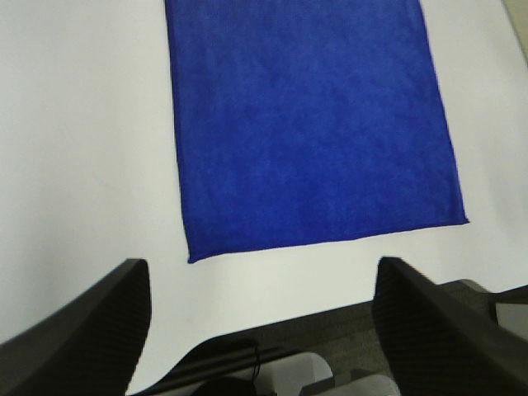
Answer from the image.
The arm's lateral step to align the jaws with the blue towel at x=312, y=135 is 5.2 cm to the right.
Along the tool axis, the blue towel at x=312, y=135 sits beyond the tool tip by 28.0 cm.
